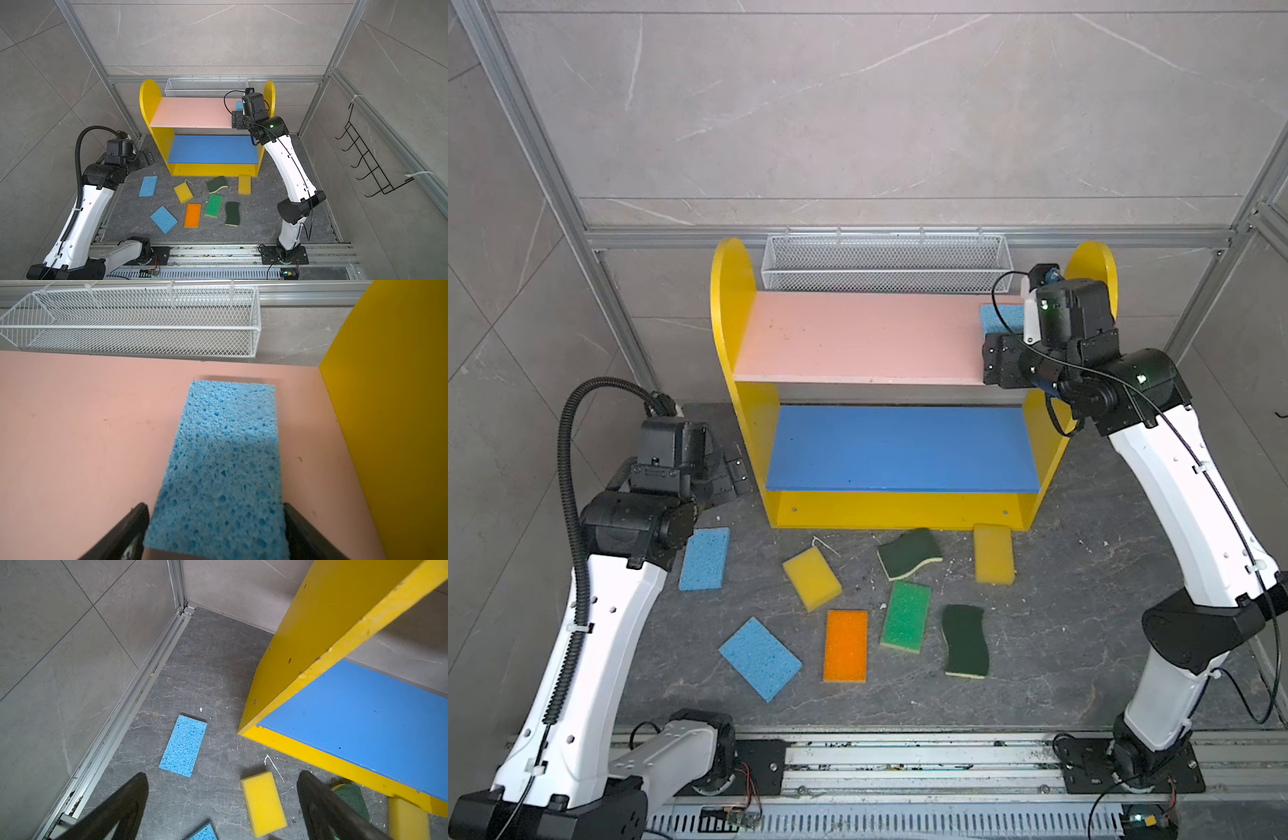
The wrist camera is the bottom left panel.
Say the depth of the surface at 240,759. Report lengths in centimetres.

~38.7 centimetres

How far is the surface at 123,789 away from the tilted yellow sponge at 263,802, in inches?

~13.2 inches

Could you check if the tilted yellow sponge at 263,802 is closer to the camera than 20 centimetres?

no

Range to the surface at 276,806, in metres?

~0.332 metres

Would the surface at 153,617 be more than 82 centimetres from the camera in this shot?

no

